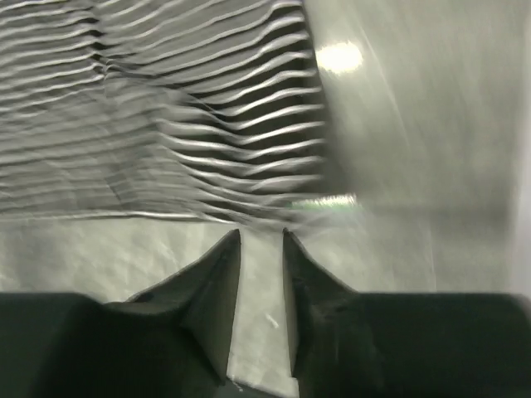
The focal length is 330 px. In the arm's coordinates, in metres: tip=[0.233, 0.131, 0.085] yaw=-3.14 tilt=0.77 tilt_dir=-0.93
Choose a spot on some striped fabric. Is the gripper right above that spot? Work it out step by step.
Striped fabric: at (176, 108)
Where the gripper would land: (320, 199)
Error right in the image ≈ -0.111 m
Error up in the image ≈ 0.055 m
Image right, in the arm's axes = (cos(yaw), sin(yaw)) = (cos(-3.14), sin(-3.14)) = (-1.000, -0.002)
Image up, in the arm's axes = (-sin(yaw), cos(yaw)) = (0.002, -1.000)
Move = error right × image right + error up × image up = -0.111 × (-1.000, -0.002) + 0.055 × (0.002, -1.000) = (0.111, -0.055) m
Target = tip + move = (0.233, 0.131) + (0.111, -0.055) = (0.344, 0.076) m
Distance to move = √(0.111² + (-0.055)²) = 0.124 m
Lined up (within 0.02 m)? 0.124 ≥ 0.02, so no
